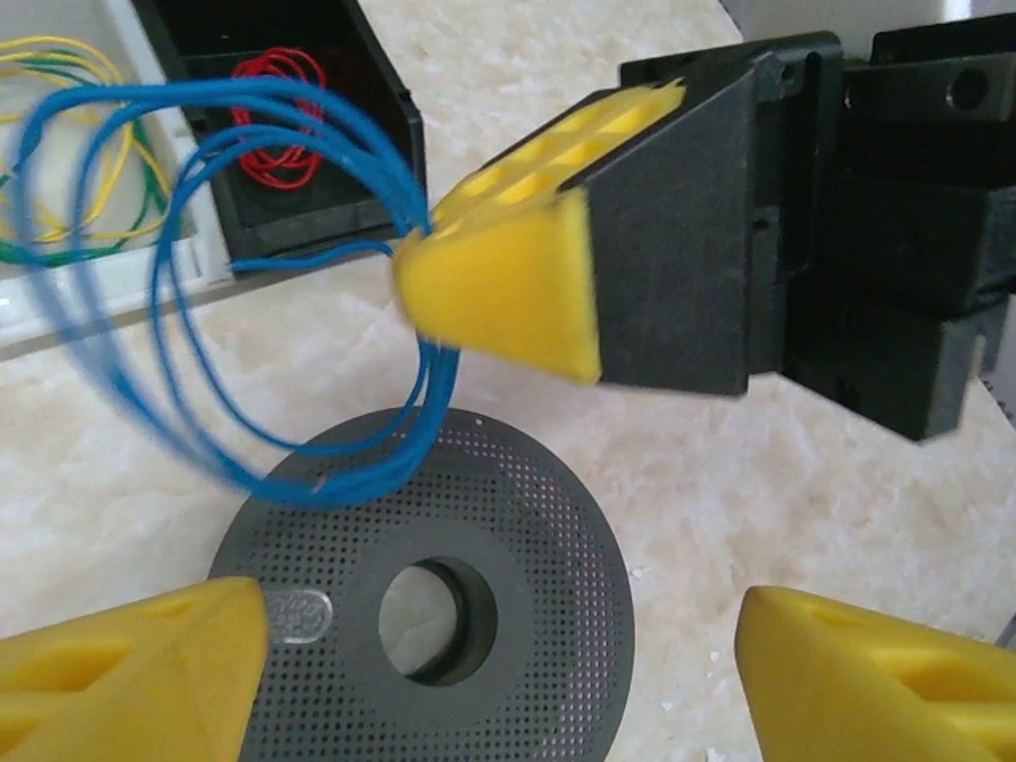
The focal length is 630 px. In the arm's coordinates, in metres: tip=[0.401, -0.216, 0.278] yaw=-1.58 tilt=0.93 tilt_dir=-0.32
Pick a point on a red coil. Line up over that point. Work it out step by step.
Red coil: at (270, 167)
Spot straight below the gripper: (323, 639)
Gap right in the picture ≈ -0.057 m
Gap up in the picture ≈ 0.265 m
Picture right, in the arm's axes = (cos(yaw), sin(yaw)) = (cos(-1.58), sin(-1.58)) = (-0.009, -1.000)
Picture up, in the arm's axes = (-sin(yaw), cos(yaw)) = (1.000, -0.009)
Move = gap right × picture right + gap up × picture up = -0.057 × (-0.009, -1.000) + 0.265 × (1.000, -0.009) = (0.266, 0.055) m
Goal = tip + move = (0.401, -0.216) + (0.266, 0.055) = (0.667, -0.161) m
Length of the move = √(0.266² + 0.055²) = 0.272 m
Lined up already (within 0.02 m)? 0.272 ≥ 0.02, so no
